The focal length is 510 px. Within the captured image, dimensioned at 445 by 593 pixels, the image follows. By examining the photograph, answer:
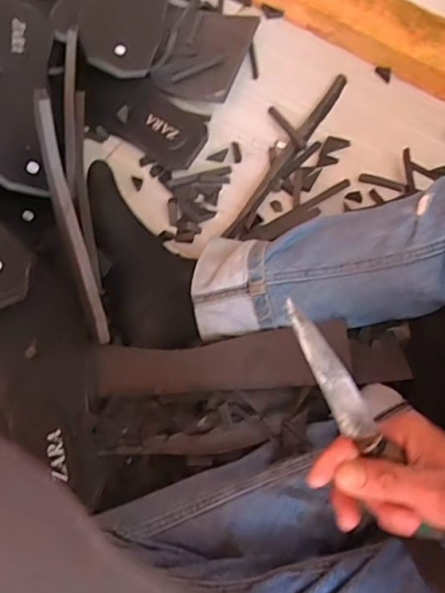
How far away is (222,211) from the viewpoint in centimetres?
63.1

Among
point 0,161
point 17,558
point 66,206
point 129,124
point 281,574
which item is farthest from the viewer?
point 129,124

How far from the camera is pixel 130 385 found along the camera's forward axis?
49.5cm

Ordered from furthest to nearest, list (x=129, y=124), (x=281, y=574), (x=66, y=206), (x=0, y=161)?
1. (x=129, y=124)
2. (x=0, y=161)
3. (x=66, y=206)
4. (x=281, y=574)

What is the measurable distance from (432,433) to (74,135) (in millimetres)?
471

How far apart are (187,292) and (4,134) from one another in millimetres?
254

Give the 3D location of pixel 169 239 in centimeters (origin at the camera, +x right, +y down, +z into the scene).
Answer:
(-6.3, -6.6, 60.8)

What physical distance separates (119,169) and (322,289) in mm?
307

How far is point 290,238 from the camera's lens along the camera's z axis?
523 mm

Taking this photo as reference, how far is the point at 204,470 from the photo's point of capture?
1.597 feet

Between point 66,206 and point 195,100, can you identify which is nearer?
point 66,206

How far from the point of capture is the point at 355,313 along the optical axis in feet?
1.696

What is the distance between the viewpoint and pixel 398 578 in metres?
0.381

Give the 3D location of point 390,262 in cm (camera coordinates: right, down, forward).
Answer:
(15.9, -3.2, 48.2)

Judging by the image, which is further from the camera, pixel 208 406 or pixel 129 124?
pixel 129 124

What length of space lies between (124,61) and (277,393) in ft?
1.485

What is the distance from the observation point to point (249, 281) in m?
0.510

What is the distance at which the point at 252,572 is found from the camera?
392 mm

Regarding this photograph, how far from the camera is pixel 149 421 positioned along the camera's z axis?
489 millimetres

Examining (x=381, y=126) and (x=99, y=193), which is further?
(x=381, y=126)

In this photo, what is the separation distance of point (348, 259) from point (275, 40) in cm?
40.6

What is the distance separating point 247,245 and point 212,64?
0.936ft

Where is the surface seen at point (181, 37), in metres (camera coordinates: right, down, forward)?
(-0.055, -0.347, 0.708)
